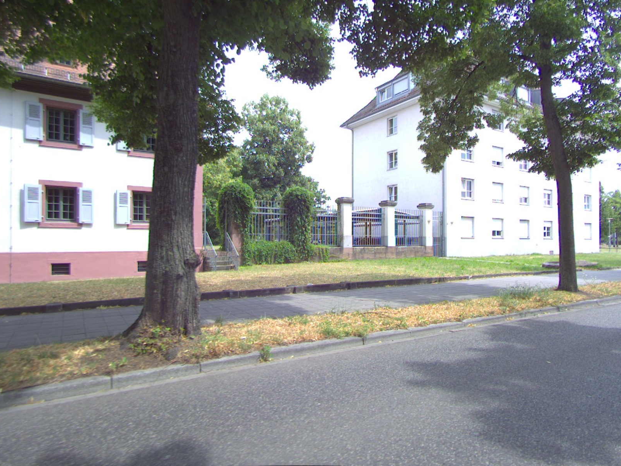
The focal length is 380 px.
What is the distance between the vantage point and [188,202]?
16.5 ft

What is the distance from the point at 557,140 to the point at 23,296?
13.8m

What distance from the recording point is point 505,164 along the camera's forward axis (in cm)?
3111

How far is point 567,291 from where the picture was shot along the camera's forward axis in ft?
32.3

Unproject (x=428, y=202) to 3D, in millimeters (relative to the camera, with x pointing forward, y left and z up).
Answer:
(26011, -7957, 1988)

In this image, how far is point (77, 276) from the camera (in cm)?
1202

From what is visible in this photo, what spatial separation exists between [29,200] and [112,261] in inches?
143

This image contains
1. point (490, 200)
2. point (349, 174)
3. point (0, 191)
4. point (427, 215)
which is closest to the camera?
point (0, 191)

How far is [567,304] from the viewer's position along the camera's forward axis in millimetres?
8981

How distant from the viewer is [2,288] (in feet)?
30.0

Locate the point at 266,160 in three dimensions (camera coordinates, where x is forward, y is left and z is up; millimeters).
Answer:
(37977, 4367, 6865)

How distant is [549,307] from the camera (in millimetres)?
8429

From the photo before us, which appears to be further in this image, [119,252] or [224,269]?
[119,252]

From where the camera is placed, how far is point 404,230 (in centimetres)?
3004

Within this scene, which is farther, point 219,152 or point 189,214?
point 219,152

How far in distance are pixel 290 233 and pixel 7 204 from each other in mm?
12025

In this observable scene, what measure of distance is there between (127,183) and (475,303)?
14.1m

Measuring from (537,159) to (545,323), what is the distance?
22.8ft

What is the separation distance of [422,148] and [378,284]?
4463mm

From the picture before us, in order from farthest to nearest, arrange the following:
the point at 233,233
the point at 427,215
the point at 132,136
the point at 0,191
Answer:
the point at 427,215 > the point at 233,233 > the point at 0,191 > the point at 132,136

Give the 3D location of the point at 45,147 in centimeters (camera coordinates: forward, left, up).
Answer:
(1445, 1013, 313)

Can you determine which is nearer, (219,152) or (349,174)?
(219,152)

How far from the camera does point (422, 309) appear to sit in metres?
7.19
